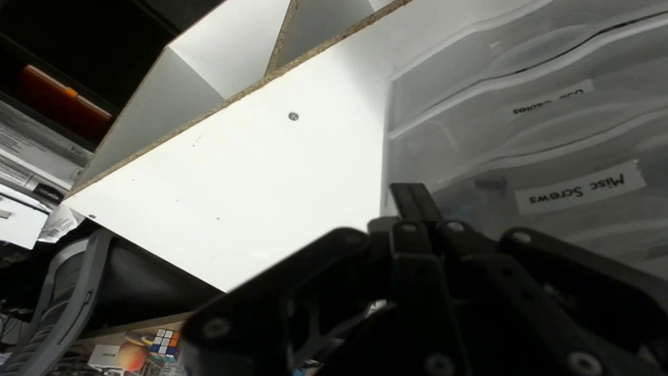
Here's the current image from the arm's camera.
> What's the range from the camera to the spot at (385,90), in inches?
Estimated at 10.7 in.
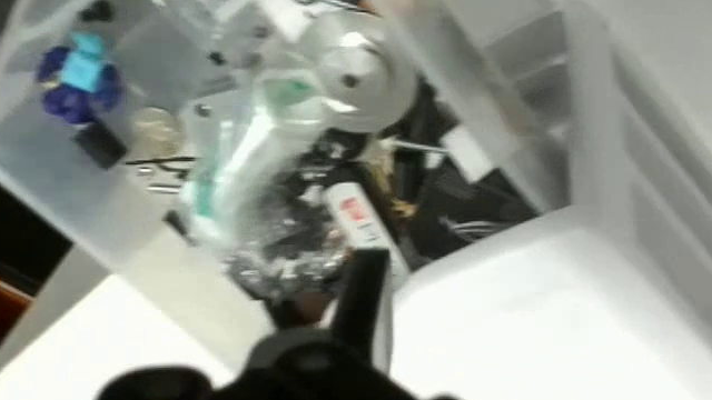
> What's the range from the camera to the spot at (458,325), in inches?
Estimated at 10.7 in.
